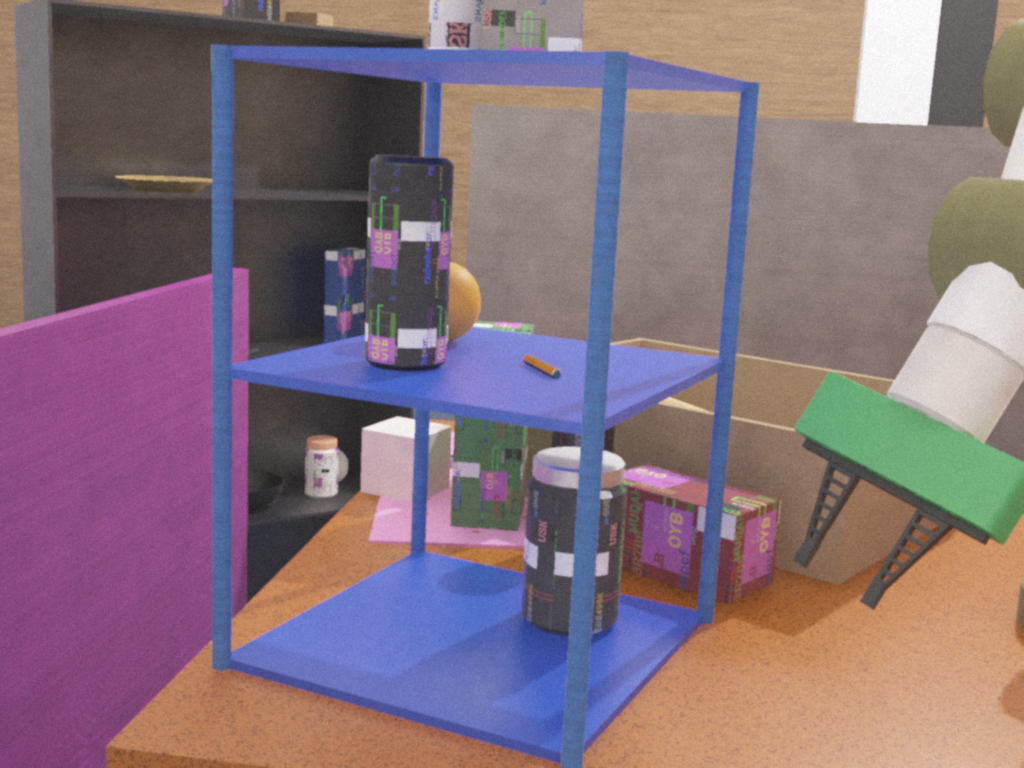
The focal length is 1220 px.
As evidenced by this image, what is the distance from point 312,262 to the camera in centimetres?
230.8

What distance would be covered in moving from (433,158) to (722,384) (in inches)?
10.76

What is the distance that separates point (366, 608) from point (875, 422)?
38.8 cm

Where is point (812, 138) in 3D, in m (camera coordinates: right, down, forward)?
(0.403, -0.330, 1.638)

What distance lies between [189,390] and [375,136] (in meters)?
1.032

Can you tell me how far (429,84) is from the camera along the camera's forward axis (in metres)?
0.943

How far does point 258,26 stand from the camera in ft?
6.647

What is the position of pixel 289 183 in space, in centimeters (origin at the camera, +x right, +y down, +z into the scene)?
(-41.1, -37.0, 225.2)

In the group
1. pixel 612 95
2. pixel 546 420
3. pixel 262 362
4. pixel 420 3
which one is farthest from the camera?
pixel 420 3

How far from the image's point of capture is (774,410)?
4.409 feet

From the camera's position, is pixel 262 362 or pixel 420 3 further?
pixel 420 3

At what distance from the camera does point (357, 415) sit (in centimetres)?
242.7

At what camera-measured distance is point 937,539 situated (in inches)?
28.00

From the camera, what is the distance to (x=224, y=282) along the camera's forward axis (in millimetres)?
745

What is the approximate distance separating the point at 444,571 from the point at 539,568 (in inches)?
5.64

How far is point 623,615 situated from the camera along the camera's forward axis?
90.4 centimetres

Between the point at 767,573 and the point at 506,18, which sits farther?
the point at 767,573
